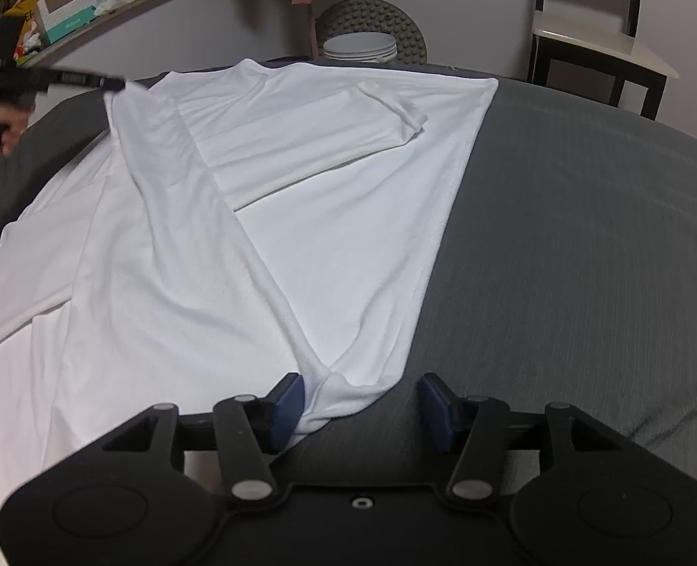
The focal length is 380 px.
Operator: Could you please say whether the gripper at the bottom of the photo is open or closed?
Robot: The gripper is open, with a clear gap between its two fingers.
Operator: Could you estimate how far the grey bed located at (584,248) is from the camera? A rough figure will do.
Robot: 192 mm
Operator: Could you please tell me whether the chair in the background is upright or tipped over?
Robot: It is upright.
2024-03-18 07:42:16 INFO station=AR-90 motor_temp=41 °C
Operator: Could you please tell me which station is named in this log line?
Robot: The station named in the log line is AR-90.
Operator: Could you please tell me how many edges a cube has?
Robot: A cube has 12 edges.
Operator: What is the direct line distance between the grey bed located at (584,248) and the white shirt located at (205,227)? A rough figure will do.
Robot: 239 mm
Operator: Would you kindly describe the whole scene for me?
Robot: A white piece of clothing is laid out on a dark grey fabric surface, with one part of it held up by a dark tool at the left. Behind it are a chair, some white round items in a stack and a round textured object. A black gripper is visible along the bottom edge of the view.
